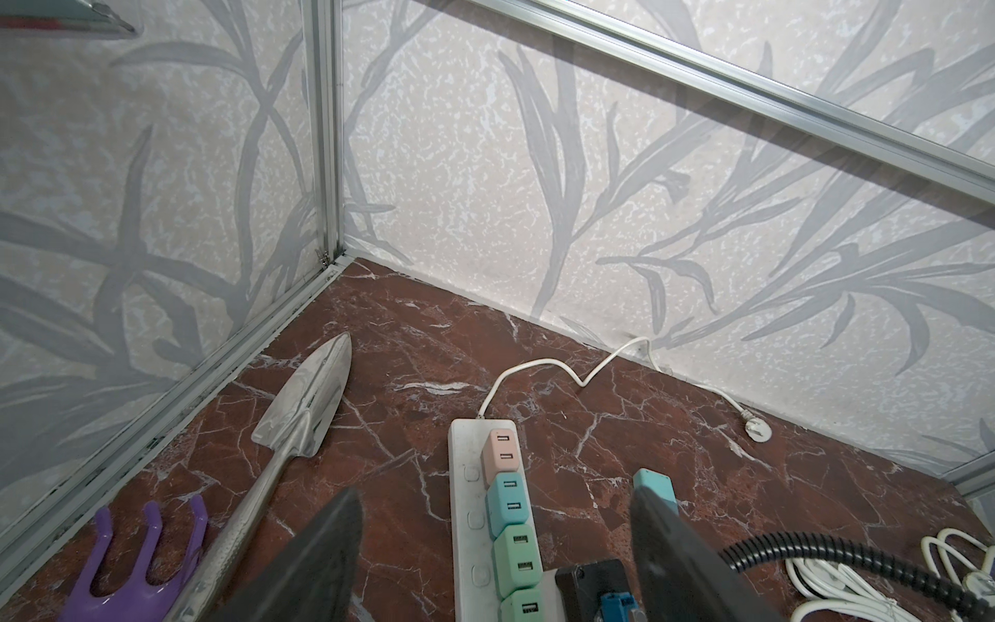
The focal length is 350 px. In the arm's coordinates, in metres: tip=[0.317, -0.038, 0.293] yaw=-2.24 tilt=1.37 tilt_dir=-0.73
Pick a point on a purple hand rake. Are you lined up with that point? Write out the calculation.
Purple hand rake: pixel (139, 554)
Where the gripper would land, going straight down: below the picture
Gap right in the picture ≈ -0.209 m
Gap up in the picture ≈ 0.058 m
Picture right, in the arm's axes = (cos(yaw), sin(yaw)) = (cos(-2.24), sin(-2.24)) = (-0.620, -0.784)
Picture up, in the arm's axes = (-sin(yaw), cos(yaw)) = (0.784, -0.620)
Move = gap right * picture right + gap up * picture up = -0.209 * (-0.620, -0.784) + 0.058 * (0.784, -0.620) = (0.175, 0.128) m
Target = tip + move = (0.317, -0.038) + (0.175, 0.128) = (0.492, 0.090) m
Length of the move = sqrt(0.175^2 + 0.128^2) = 0.217 m
Lined up (within 0.02 m)? 0.217 >= 0.02, so no
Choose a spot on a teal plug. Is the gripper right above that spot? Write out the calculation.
Teal plug: pixel (508, 498)
Where the gripper would land, going straight down: below the picture
Gap right in the picture ≈ 0.074 m
Gap up in the picture ≈ 0.102 m
Picture right, in the arm's axes = (cos(yaw), sin(yaw)) = (cos(-2.24), sin(-2.24)) = (-0.620, -0.784)
Picture up, in the arm's axes = (-sin(yaw), cos(yaw)) = (0.784, -0.620)
Move = gap right * picture right + gap up * picture up = 0.074 * (-0.620, -0.784) + 0.102 * (0.784, -0.620) = (0.034, -0.121) m
Target = tip + move = (0.317, -0.038) + (0.034, -0.121) = (0.351, -0.159) m
Length of the move = sqrt(0.034^2 + (-0.121)^2) = 0.126 m
Lined up (within 0.02 m)? 0.126 >= 0.02, so no
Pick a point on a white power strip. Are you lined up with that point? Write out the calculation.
White power strip: pixel (464, 516)
Where the gripper would land, going straight down: below the picture
Gap right in the picture ≈ 0.045 m
Gap up in the picture ≈ 0.102 m
Picture right, in the arm's axes = (cos(yaw), sin(yaw)) = (cos(-2.24), sin(-2.24)) = (-0.620, -0.784)
Picture up, in the arm's axes = (-sin(yaw), cos(yaw)) = (0.784, -0.620)
Move = gap right * picture right + gap up * picture up = 0.045 * (-0.620, -0.784) + 0.102 * (0.784, -0.620) = (0.052, -0.099) m
Target = tip + move = (0.317, -0.038) + (0.052, -0.099) = (0.369, -0.137) m
Length of the move = sqrt(0.052^2 + (-0.099)^2) = 0.112 m
Lined up (within 0.02 m)? 0.112 >= 0.02, so no
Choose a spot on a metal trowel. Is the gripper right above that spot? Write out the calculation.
Metal trowel: pixel (308, 410)
Where the gripper would land, going straight down: below the picture
Gap right in the picture ≈ -0.133 m
Gap up in the picture ≈ 0.187 m
Picture right, in the arm's axes = (cos(yaw), sin(yaw)) = (cos(-2.24), sin(-2.24)) = (-0.620, -0.784)
Picture up, in the arm's axes = (-sin(yaw), cos(yaw)) = (0.784, -0.620)
Move = gap right * picture right + gap up * picture up = -0.133 * (-0.620, -0.784) + 0.187 * (0.784, -0.620) = (0.229, -0.012) m
Target = tip + move = (0.317, -0.038) + (0.229, -0.012) = (0.546, -0.050) m
Length of the move = sqrt(0.229^2 + (-0.012)^2) = 0.229 m
Lined up (within 0.02 m)? 0.229 >= 0.02, so no
